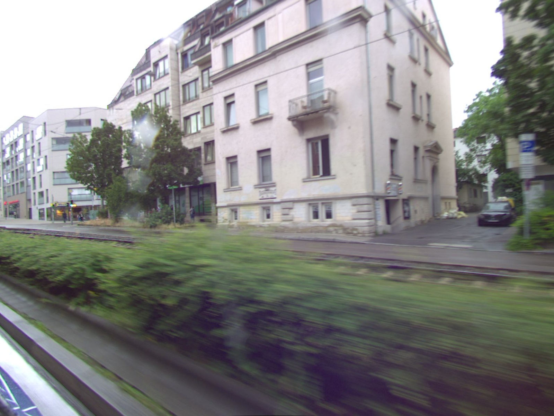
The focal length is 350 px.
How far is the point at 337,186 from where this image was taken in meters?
18.8

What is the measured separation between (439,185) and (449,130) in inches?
270

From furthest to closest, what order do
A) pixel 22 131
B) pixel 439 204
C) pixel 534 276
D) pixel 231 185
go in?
1. pixel 22 131
2. pixel 439 204
3. pixel 231 185
4. pixel 534 276

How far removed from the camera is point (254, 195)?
23109mm

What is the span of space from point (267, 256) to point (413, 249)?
6.46 metres

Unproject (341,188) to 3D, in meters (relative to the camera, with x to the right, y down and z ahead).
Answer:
(3.51, -1.01, 18.70)

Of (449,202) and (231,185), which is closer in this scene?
(231,185)

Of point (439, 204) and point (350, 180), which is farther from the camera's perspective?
point (439, 204)

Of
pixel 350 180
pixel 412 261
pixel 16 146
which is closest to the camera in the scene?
pixel 412 261

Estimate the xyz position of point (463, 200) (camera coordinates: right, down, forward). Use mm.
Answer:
(21708, -833, 40415)

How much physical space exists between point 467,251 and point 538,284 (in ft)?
22.1

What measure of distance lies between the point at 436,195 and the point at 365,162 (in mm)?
11995

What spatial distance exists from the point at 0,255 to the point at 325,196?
49.6 feet

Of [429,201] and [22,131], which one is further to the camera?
[22,131]

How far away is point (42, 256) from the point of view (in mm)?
5551

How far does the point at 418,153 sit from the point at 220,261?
18838 millimetres

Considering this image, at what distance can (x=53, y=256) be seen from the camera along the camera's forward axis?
5.14 m

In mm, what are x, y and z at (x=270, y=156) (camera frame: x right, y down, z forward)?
(-434, -3236, 22448)

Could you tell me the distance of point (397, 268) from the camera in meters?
8.59

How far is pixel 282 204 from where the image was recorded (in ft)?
70.0

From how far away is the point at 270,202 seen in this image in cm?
2210

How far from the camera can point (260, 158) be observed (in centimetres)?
2300

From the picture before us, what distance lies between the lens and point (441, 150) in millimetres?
26959
